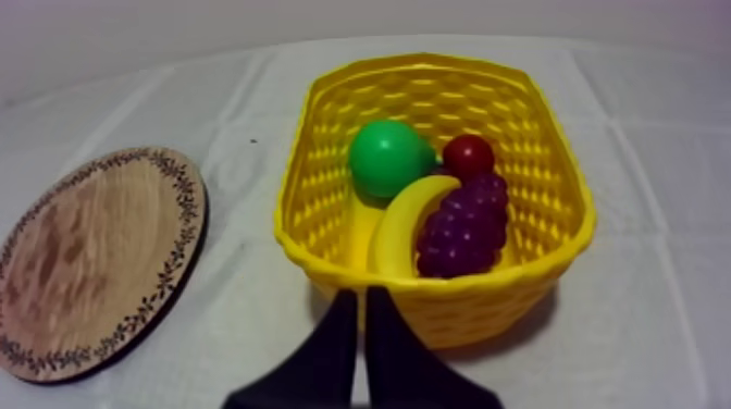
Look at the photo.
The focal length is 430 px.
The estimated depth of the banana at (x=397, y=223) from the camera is 31 cm.
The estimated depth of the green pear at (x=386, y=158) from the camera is 34 cm.
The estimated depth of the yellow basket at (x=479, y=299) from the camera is 21 cm.
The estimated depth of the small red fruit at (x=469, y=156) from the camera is 35 cm.
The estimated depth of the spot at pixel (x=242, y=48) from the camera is 64 cm.
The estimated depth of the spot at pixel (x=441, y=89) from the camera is 35 cm.
